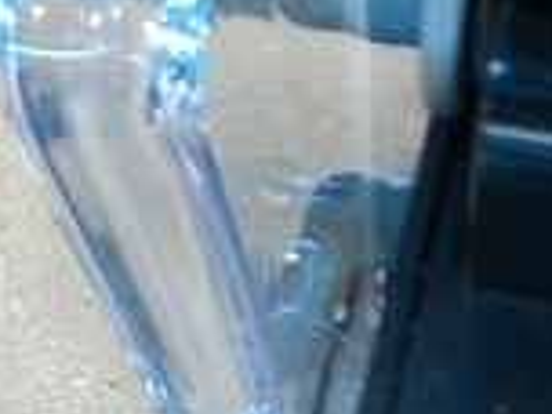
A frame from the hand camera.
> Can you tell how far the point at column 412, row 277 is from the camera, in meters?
0.104m
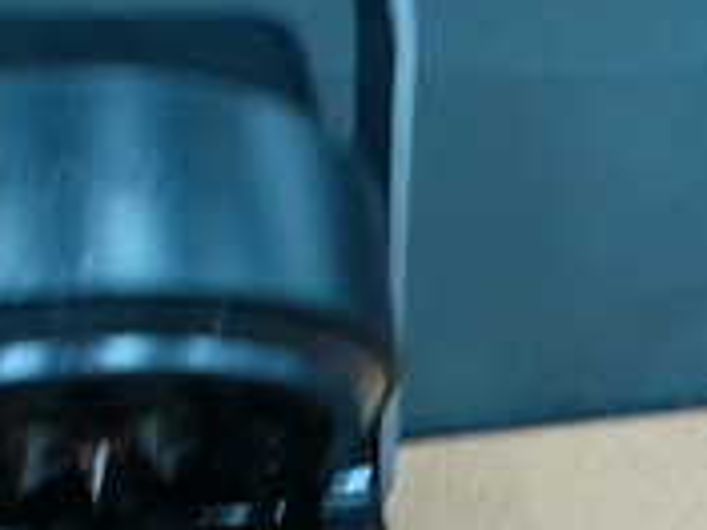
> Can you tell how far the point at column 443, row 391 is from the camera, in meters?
0.669m
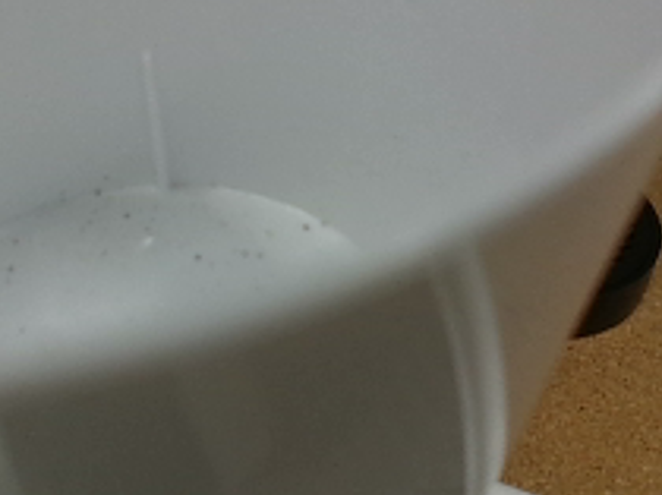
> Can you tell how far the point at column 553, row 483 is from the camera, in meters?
0.426m
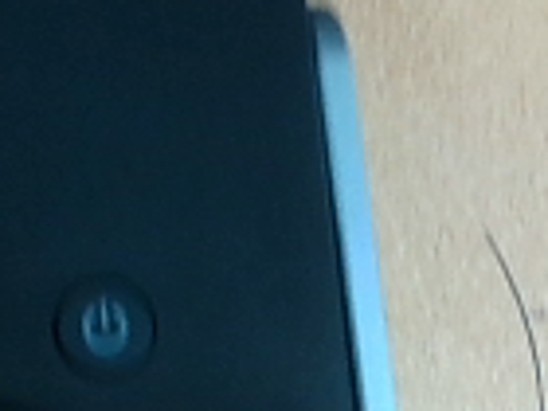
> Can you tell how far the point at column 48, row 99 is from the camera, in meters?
0.151m
